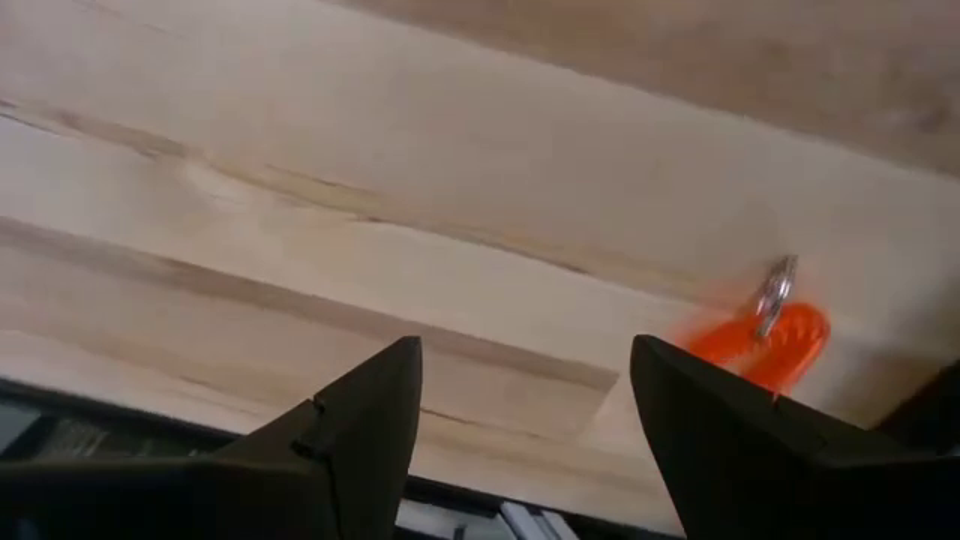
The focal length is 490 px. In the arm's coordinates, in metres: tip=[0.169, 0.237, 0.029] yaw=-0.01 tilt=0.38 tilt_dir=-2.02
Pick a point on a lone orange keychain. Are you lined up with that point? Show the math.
Lone orange keychain: at (765, 338)
Spot straight below the gripper: (544, 249)
Offset right in the image ≈ 0.066 m
Offset up in the image ≈ -0.019 m
Image right, in the arm's axes = (cos(yaw), sin(yaw)) = (cos(-0.01), sin(-0.01)) = (1.000, -0.010)
Image up, in the arm's axes = (-sin(yaw), cos(yaw)) = (0.010, 1.000)
Move = offset right × image right + offset up × image up = 0.066 × (1.000, -0.010) + (-0.019) × (0.010, 1.000) = (0.066, -0.020) m
New position = tip + move = (0.169, 0.237) + (0.066, -0.020) = (0.235, 0.217) m
Length of the move = √(0.066² + (-0.020)²) = 0.069 m
Lined up (within 0.02 m)? 0.069 ≥ 0.02, so no
